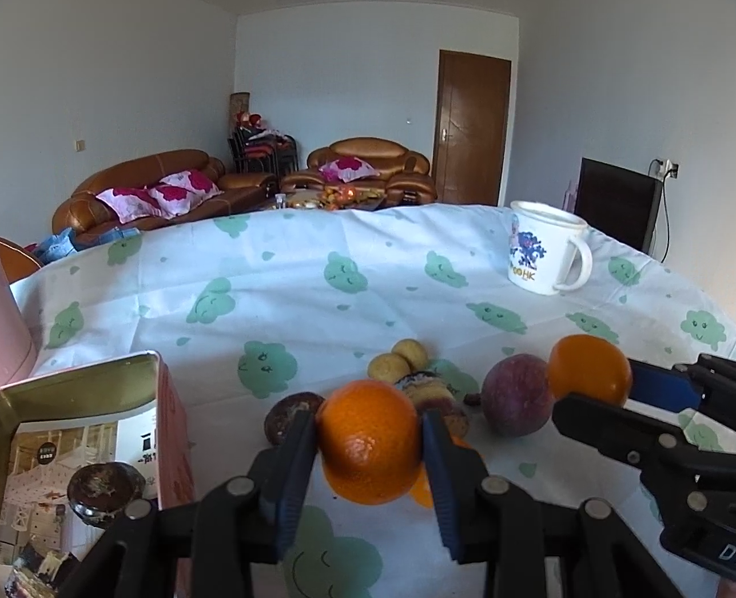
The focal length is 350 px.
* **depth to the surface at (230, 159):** 155.7 inches
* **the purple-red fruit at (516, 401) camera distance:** 6.9 inches
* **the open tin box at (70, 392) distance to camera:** 6.4 inches
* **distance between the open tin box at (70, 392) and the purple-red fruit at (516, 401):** 11.0 inches
